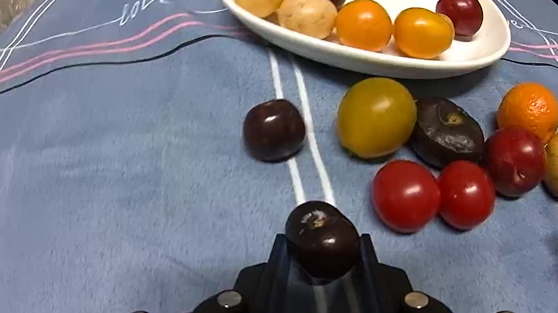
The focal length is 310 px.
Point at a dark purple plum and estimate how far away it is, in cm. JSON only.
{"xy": [321, 239], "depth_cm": 10.7}
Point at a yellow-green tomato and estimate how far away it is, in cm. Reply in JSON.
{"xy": [375, 116], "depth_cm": 13.9}
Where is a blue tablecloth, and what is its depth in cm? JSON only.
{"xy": [98, 172], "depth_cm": 13.5}
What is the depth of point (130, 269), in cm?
11.1
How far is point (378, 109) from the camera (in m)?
0.139
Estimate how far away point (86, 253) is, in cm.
11.1
